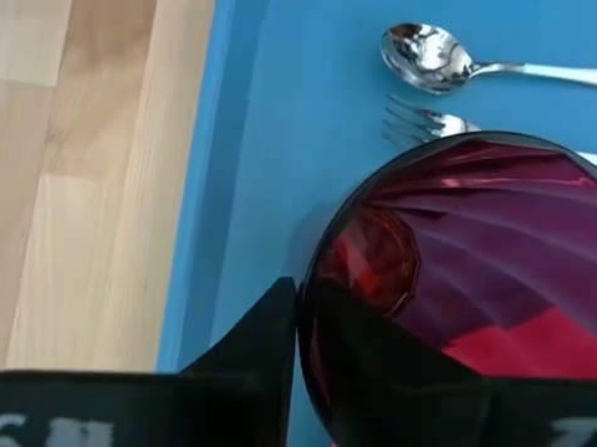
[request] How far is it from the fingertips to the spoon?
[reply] Approx. 16.7 cm.
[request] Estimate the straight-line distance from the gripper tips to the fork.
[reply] Approx. 14.9 cm.
